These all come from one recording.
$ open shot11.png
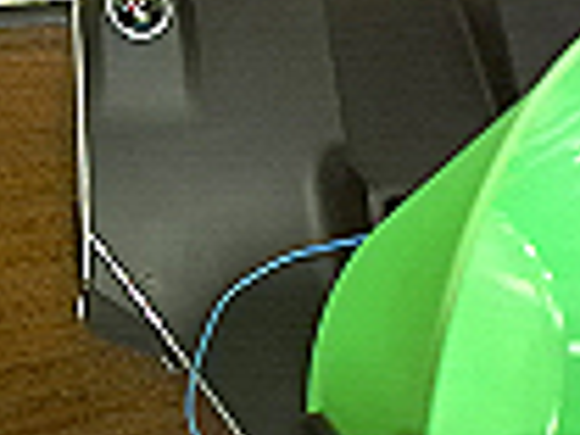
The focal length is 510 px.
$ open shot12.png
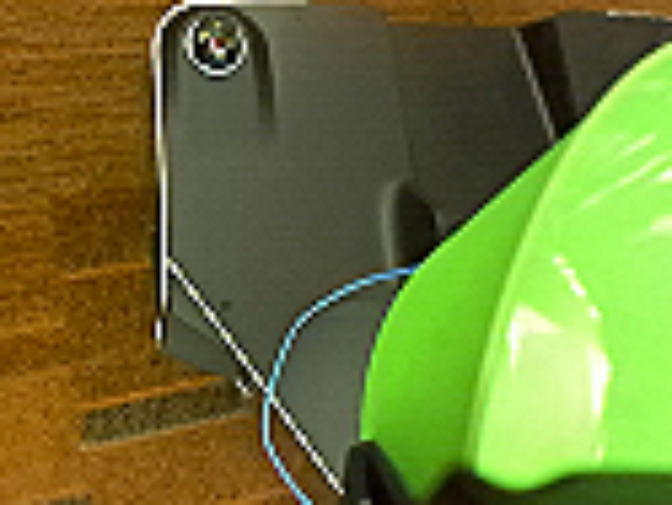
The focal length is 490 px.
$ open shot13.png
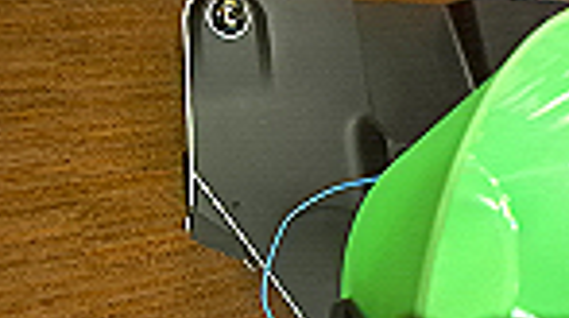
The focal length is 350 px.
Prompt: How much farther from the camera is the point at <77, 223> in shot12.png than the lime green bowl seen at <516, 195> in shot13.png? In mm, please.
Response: 353

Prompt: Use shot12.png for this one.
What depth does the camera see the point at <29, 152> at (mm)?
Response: 568

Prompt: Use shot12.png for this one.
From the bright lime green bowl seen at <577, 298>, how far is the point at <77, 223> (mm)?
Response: 517

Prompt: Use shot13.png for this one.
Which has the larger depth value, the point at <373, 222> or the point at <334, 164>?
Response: point at <334, 164>

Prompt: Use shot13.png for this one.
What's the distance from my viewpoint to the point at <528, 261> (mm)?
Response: 175

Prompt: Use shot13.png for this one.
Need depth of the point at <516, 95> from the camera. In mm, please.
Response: 155

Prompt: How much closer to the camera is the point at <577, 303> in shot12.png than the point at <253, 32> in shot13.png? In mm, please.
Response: 264

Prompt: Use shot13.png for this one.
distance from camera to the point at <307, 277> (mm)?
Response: 383

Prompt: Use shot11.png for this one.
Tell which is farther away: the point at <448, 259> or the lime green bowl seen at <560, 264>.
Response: lime green bowl seen at <560, 264>

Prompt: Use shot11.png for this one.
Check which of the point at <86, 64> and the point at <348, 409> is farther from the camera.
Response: point at <86, 64>

